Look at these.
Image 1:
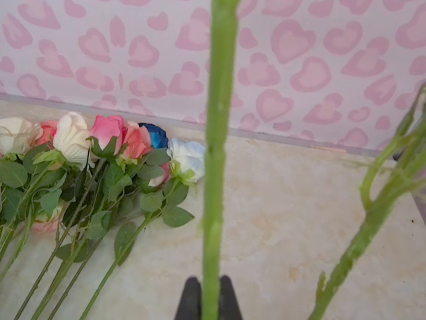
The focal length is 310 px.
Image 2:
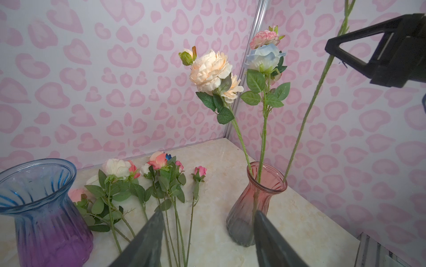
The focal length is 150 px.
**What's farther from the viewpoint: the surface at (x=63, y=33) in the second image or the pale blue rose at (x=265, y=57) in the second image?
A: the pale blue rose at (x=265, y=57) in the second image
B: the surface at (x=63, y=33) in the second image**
B

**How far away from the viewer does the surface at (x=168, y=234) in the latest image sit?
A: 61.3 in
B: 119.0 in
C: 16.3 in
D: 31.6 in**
C

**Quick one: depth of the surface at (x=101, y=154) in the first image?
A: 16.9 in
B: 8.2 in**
A

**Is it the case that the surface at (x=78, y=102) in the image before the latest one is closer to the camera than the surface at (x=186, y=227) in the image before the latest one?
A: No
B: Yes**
A

